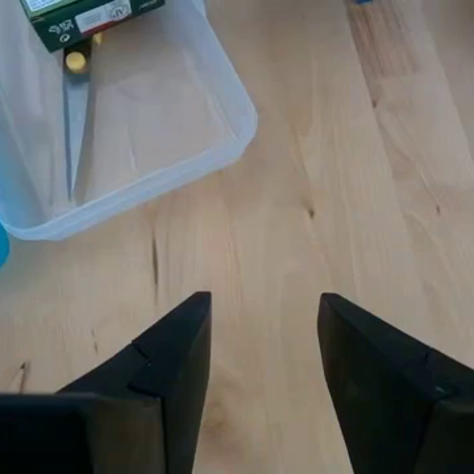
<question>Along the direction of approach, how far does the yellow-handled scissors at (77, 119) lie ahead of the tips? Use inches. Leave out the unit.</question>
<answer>6.1</answer>
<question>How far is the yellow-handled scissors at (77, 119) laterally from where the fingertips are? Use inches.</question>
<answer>left by 3.8</answer>
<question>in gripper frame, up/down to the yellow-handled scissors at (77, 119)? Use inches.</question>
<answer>up by 1.5</answer>
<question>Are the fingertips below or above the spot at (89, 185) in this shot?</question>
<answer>below</answer>
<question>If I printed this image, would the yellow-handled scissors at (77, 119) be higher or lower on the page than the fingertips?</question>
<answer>higher</answer>
